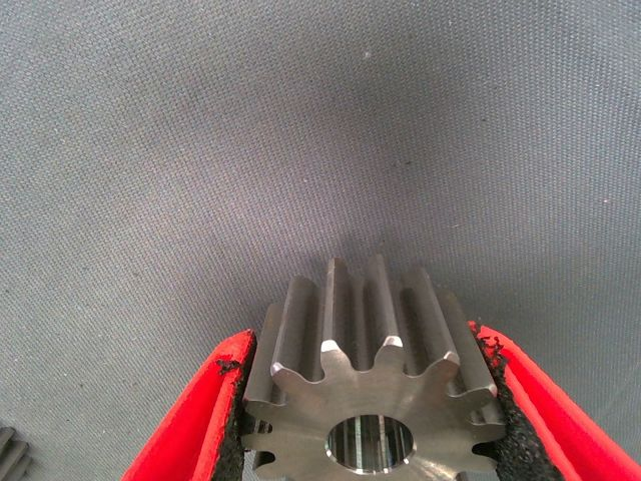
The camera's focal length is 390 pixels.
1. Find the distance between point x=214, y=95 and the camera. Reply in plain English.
Point x=214, y=95 appears at a camera distance of 9.0 cm.
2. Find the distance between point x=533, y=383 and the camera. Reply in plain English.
Point x=533, y=383 appears at a camera distance of 6.8 cm.
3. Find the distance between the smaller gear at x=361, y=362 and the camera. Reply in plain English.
The smaller gear at x=361, y=362 appears at a camera distance of 6.7 cm.
